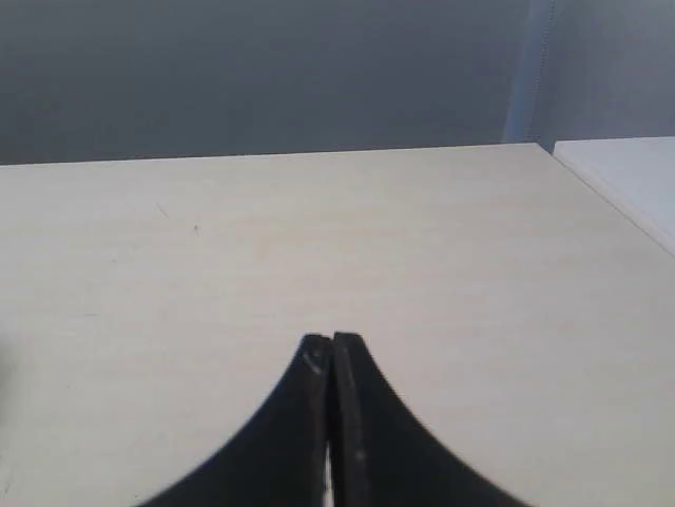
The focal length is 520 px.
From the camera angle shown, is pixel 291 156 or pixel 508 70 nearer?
pixel 291 156

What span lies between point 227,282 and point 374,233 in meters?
0.143

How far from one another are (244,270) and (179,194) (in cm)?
15.6

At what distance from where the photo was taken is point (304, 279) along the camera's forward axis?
42.6 centimetres

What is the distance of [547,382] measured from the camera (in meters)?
0.335

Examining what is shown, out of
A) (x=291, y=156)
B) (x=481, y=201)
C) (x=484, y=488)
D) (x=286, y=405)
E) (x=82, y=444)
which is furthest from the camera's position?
(x=291, y=156)

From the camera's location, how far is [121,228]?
0.490 metres

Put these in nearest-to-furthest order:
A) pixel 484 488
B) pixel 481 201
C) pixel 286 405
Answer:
pixel 484 488 → pixel 286 405 → pixel 481 201

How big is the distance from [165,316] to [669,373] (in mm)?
348

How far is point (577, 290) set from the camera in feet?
1.350

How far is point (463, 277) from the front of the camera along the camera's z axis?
426 millimetres

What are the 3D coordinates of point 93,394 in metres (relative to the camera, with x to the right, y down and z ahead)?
(-0.151, 0.101, 0.326)

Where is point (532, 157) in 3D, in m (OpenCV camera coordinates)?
(0.230, -0.087, 0.613)

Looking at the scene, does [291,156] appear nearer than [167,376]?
No

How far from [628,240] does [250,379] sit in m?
0.356

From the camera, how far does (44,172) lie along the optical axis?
58.4 cm

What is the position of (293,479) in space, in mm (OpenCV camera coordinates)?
(-5, 30, 64)

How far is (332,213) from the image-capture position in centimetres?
51.2

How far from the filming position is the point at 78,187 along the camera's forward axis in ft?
1.824

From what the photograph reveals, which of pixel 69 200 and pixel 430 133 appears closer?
pixel 69 200

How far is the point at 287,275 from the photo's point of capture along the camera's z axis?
431mm

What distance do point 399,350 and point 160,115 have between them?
2.257 feet

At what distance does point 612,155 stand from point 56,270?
0.592 metres
